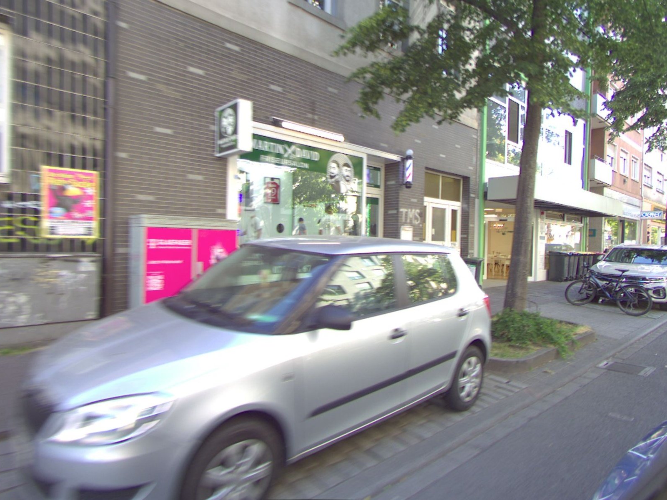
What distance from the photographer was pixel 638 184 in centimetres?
2529

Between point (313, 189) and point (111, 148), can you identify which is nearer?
point (111, 148)

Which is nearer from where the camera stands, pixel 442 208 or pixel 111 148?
pixel 111 148

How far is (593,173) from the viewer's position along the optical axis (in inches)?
754

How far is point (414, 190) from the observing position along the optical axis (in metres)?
10.0

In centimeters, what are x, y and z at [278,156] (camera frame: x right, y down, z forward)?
(-98, -159, 725)

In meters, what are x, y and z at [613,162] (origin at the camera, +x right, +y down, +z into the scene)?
(13.30, -4.03, 20.53)

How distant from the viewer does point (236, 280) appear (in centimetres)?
288

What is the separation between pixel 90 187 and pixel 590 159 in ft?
66.0

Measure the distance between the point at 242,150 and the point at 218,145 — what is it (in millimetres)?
524

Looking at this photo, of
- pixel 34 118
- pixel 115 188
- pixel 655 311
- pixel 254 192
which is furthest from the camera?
pixel 254 192

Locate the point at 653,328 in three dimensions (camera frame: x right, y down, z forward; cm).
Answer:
(585, 138, 797)

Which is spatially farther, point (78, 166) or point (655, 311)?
point (655, 311)

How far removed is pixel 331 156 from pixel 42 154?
4.82 metres

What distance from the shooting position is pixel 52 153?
484cm

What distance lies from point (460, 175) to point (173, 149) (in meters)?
8.52

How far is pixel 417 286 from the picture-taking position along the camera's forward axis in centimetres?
385

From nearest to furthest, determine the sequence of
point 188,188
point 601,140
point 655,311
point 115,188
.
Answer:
1. point 115,188
2. point 188,188
3. point 655,311
4. point 601,140

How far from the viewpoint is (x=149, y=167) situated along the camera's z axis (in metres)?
5.69

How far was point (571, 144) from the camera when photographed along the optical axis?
58.4 ft

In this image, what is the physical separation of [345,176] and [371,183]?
1396 mm

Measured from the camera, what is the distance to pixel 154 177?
5755mm

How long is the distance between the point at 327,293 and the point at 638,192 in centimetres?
2748
